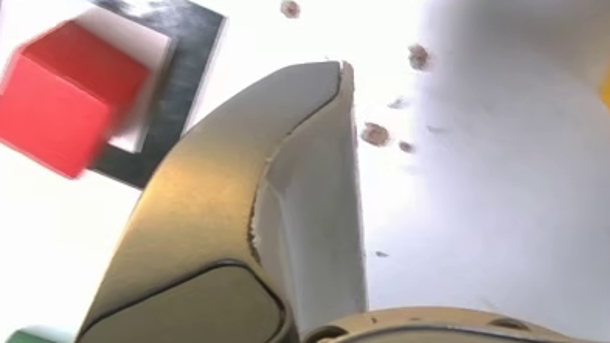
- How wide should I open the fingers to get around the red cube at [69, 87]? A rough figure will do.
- 4 centimeters
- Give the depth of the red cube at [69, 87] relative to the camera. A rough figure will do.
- 22 centimeters
